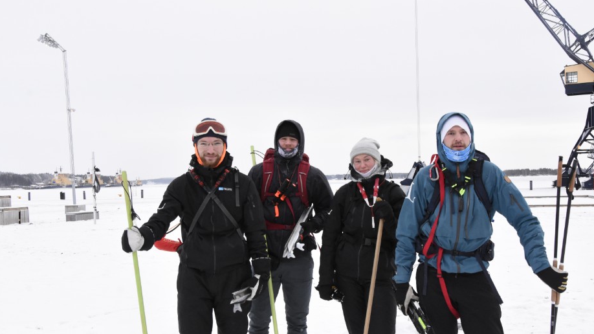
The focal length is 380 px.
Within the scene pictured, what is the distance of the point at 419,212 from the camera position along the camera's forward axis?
2.64 metres

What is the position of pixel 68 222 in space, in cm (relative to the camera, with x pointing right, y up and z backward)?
(-943, -229, -1605)

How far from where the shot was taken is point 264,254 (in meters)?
3.07

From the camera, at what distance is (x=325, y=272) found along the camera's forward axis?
3217 millimetres

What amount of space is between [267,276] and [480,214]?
1650 mm

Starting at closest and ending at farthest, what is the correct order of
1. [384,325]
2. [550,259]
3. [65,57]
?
[384,325] → [550,259] → [65,57]

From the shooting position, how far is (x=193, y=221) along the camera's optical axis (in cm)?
298

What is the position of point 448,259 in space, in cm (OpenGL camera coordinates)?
(99, -61, -250)

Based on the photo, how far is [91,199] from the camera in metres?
36.5

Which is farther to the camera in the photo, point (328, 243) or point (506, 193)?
point (328, 243)

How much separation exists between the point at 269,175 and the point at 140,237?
4.19 ft

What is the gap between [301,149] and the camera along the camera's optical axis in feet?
12.4

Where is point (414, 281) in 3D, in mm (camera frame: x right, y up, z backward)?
(2012, -1966, -6524)

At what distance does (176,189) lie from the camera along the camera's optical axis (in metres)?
3.06

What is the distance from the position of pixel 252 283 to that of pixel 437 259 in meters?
1.39

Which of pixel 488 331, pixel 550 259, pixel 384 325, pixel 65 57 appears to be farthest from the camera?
pixel 65 57

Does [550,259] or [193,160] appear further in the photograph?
[550,259]

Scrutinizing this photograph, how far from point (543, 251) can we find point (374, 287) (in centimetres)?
123

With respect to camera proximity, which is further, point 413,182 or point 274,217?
point 274,217

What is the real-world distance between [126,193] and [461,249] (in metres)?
2.71

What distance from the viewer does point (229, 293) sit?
117 inches

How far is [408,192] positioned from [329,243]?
0.87 metres

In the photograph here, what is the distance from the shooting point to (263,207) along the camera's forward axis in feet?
11.4
